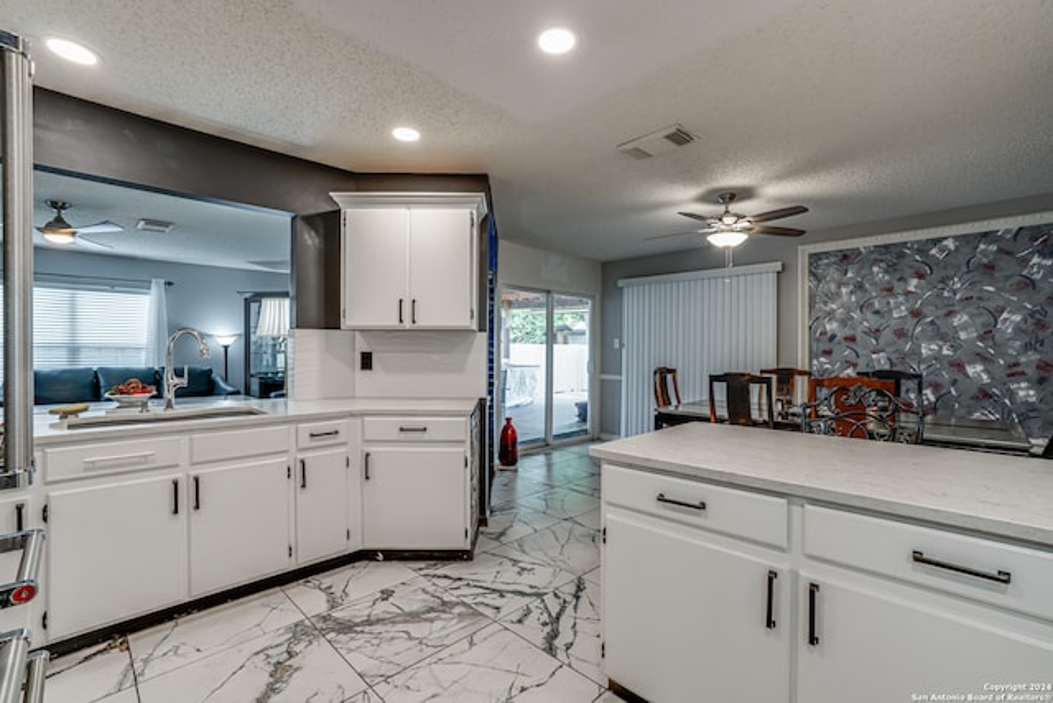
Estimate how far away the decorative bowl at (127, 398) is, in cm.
250.2
